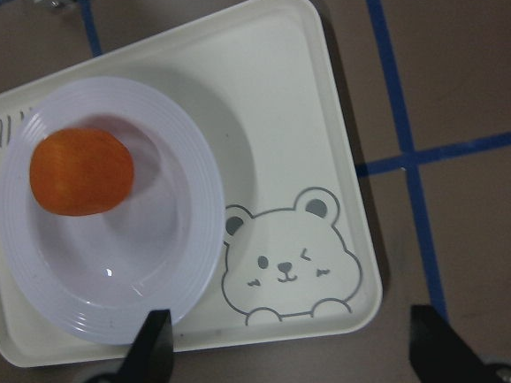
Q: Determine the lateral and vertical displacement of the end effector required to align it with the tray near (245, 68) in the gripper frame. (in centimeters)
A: left by 2.3 centimeters and up by 12.0 centimeters
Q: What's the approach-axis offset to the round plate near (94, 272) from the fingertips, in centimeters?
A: approximately 21.5 centimeters
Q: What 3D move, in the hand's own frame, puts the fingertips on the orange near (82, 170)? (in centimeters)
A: left by 14.8 centimeters, up by 4.0 centimeters and forward by 16.3 centimeters
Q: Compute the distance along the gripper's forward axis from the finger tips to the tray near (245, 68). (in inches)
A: approximately 7.3 inches
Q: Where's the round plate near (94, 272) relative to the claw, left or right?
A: left
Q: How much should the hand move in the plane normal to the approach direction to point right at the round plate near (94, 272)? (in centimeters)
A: left by 16.5 centimeters and down by 6.1 centimeters
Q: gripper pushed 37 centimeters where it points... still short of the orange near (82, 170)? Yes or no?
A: no
